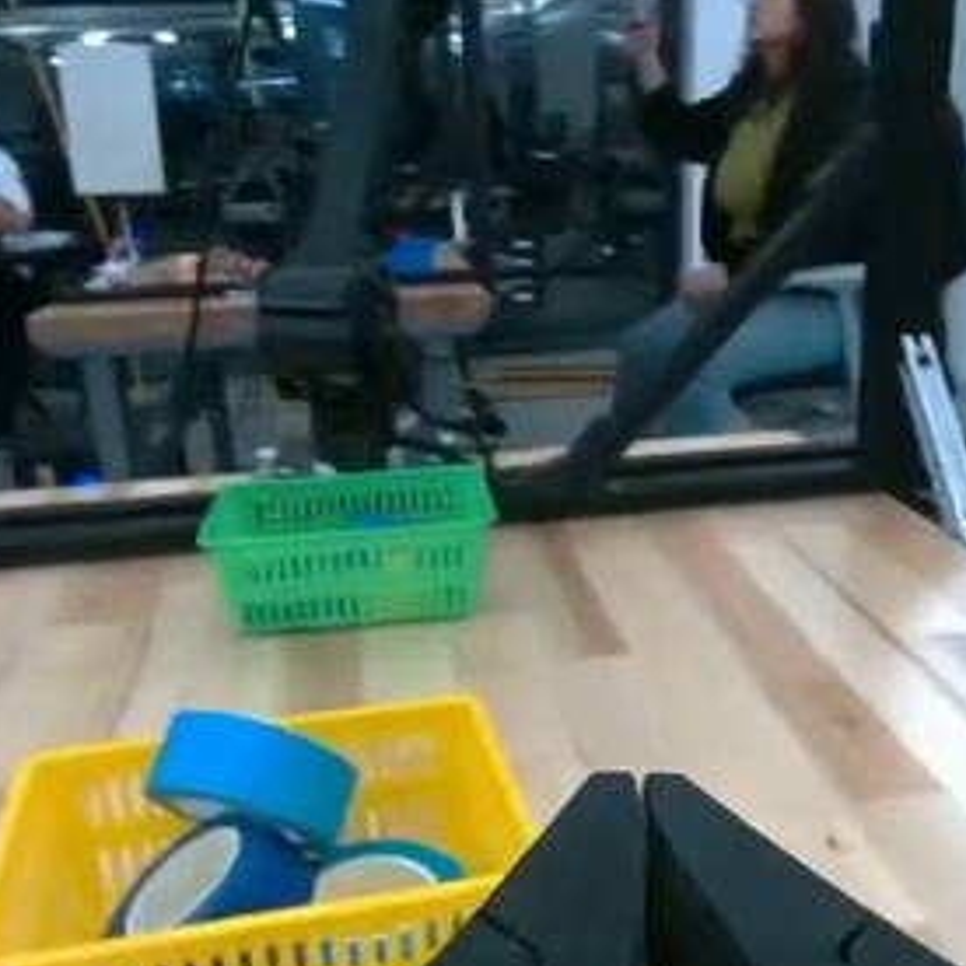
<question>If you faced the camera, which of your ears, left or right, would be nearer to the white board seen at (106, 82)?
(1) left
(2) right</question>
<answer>2</answer>
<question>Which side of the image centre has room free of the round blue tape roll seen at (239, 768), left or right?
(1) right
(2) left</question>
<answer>1</answer>
